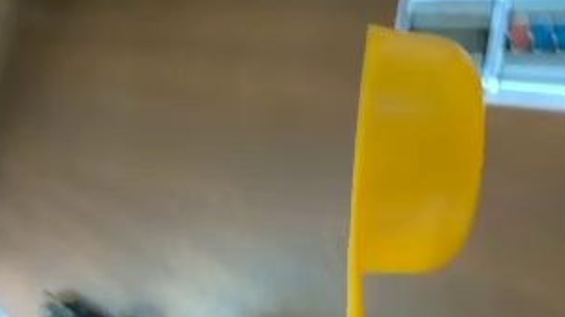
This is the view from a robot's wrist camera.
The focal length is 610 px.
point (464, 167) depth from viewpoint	132 mm.
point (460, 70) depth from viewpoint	141 mm.
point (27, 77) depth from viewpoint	867 mm.
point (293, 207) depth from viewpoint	473 mm.
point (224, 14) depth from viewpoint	586 mm.
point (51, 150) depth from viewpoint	776 mm.
